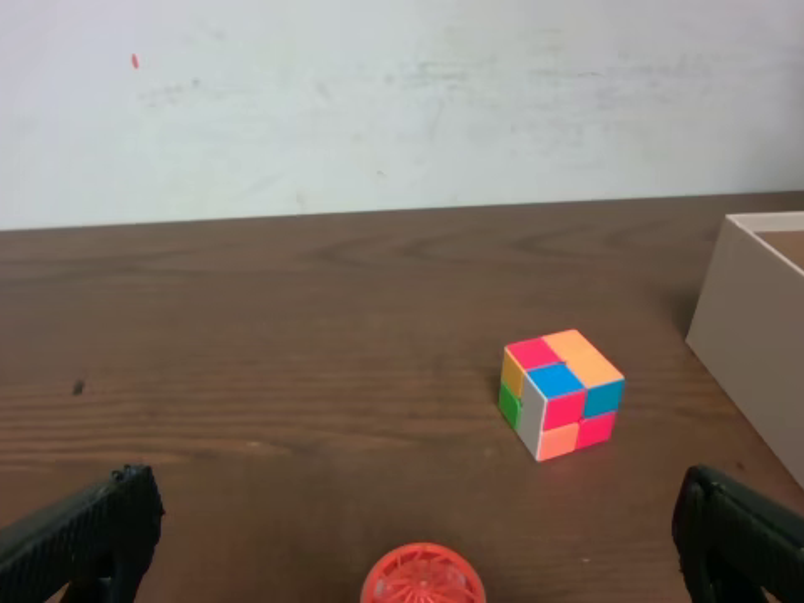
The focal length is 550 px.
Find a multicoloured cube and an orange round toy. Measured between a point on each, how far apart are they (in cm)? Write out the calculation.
Multicoloured cube: at (561, 384), depth ≈ 29.1 cm
Orange round toy: at (424, 575), depth ≈ 22.9 cm
Difference in the image plane ≈ 10.4 cm
Depth difference = 29.1 - 22.9 = 6.2 cm
Total distance = √(difference in the image plane² + depth difference²) = √(10.4² + 6.2²) = 12.1 cm
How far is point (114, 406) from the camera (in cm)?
35.7
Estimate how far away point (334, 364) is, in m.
0.39
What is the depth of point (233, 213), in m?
0.60
